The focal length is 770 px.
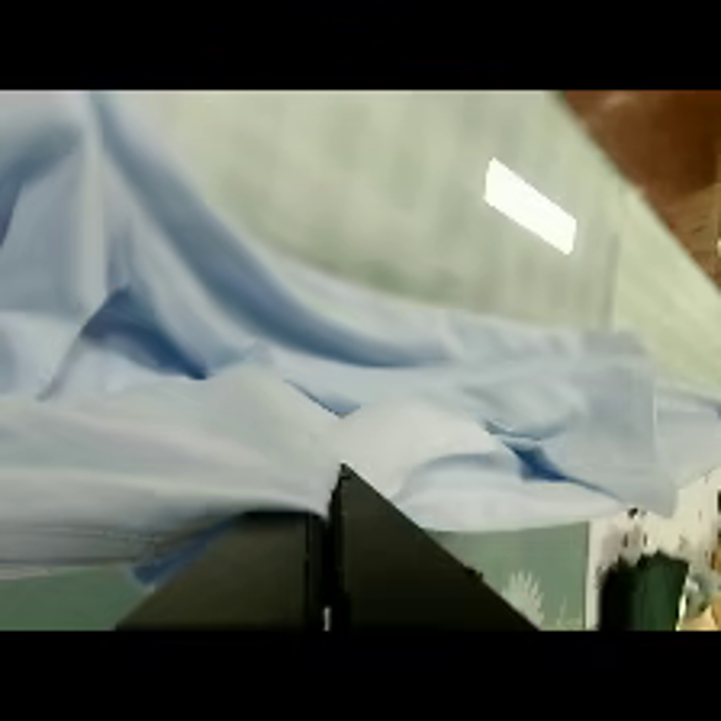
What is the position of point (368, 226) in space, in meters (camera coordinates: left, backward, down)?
(-0.021, -0.504, -0.095)

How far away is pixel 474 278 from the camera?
2.022ft

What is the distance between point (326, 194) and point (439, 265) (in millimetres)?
136

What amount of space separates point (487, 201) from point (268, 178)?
25.3 cm

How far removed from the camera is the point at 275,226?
0.437 metres

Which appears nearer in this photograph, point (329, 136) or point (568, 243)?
point (329, 136)

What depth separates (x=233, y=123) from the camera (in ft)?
1.338

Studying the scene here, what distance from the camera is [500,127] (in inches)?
24.92

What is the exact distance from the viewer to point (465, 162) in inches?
23.35

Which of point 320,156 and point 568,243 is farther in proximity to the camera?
point 568,243

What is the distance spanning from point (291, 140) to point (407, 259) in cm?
13.4

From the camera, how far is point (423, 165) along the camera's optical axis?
0.548m

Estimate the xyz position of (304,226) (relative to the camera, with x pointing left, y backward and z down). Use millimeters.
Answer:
(19, -456, -86)

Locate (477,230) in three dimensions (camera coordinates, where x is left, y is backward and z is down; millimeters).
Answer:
(-113, -615, -114)

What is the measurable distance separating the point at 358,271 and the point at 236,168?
0.390ft

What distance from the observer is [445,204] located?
1.889 feet

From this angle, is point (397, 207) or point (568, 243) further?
point (568, 243)

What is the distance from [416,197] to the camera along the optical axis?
54.5cm

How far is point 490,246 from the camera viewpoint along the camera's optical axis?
2.074 ft

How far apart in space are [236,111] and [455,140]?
0.737ft

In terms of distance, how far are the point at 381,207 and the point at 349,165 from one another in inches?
1.65
